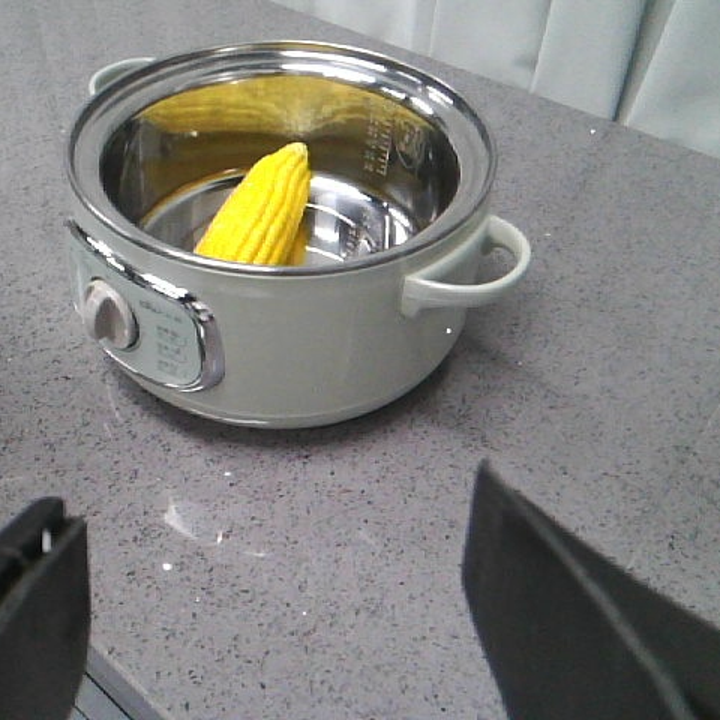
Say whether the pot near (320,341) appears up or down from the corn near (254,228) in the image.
down
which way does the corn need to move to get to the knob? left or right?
left
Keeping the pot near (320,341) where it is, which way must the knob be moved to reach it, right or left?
right
